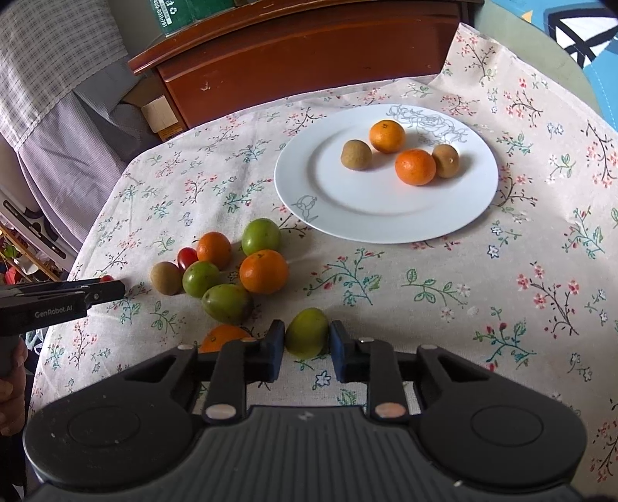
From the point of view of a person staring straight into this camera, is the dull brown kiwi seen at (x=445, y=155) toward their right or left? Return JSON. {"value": "left"}
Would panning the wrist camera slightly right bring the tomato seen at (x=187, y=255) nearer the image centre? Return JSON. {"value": "no"}
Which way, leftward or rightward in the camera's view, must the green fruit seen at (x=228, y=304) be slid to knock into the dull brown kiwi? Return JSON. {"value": "rightward"}
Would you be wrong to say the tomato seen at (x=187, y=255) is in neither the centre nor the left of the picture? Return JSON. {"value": "yes"}
